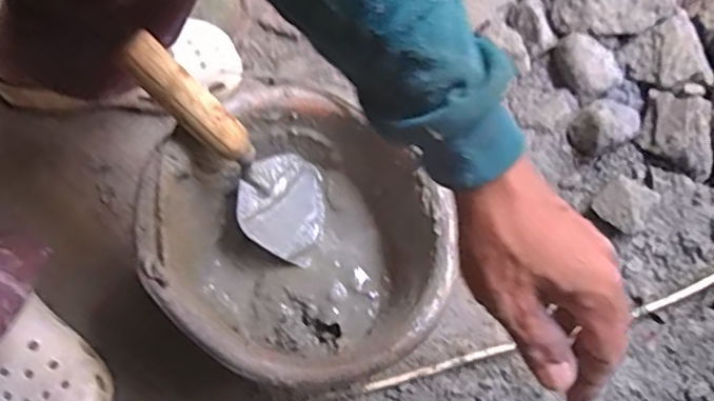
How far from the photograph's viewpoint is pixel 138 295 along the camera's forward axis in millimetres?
663

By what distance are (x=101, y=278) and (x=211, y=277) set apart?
12.8 cm

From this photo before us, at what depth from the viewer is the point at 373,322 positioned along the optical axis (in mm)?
587

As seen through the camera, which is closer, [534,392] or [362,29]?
[362,29]

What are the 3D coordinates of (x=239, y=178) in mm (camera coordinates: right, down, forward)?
(-106, -20, 591)

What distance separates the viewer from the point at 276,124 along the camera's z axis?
1.905ft

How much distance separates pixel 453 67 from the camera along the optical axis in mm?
293

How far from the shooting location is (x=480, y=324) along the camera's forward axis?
0.650 metres

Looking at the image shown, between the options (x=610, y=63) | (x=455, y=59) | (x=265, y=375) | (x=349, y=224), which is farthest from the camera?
(x=610, y=63)

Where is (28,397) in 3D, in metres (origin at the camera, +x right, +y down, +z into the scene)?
(-0.280, 0.168, 0.562)

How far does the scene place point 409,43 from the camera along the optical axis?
0.959 ft

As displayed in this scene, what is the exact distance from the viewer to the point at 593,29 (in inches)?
28.67

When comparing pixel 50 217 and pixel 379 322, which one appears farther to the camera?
pixel 50 217

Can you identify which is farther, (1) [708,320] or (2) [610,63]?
(2) [610,63]

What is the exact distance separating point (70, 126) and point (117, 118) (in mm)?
49

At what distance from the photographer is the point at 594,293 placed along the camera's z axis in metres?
0.322

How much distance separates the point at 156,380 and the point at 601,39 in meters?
0.599

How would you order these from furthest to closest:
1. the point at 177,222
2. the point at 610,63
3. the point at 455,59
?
the point at 610,63 → the point at 177,222 → the point at 455,59

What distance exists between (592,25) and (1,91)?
637 millimetres

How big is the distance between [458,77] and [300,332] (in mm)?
359

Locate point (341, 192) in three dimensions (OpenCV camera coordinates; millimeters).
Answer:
(-14, -8, 619)

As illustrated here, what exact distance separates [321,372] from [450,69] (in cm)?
25.1

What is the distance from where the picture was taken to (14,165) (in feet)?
2.232
